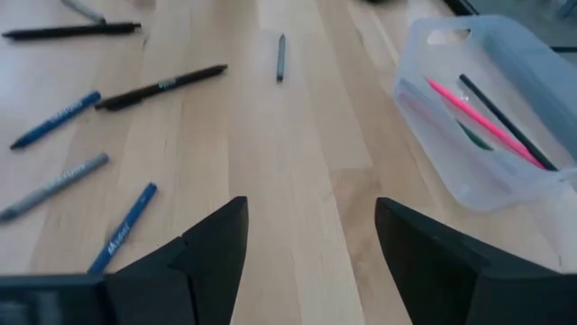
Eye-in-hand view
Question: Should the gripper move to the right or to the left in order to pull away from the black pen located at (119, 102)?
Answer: Right

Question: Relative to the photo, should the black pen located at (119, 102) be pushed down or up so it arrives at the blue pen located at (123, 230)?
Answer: Down

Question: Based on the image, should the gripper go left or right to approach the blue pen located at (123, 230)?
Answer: Left

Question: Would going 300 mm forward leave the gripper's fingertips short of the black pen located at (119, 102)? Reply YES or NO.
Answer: NO

